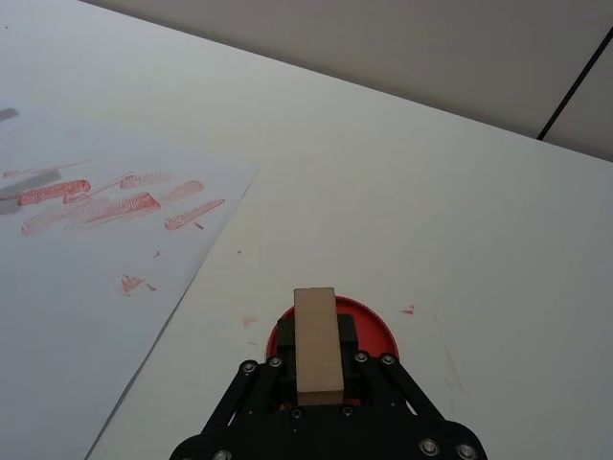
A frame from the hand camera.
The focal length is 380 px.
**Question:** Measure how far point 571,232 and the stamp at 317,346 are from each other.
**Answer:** 237 millimetres

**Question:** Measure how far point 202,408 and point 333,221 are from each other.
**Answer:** 140 millimetres

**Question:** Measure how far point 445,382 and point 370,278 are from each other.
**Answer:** 72 millimetres

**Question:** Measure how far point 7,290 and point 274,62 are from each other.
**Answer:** 288 millimetres

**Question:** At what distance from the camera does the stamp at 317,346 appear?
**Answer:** 143 millimetres

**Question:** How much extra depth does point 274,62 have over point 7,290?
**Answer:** 165 millimetres

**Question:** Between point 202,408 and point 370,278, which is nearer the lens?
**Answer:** point 202,408

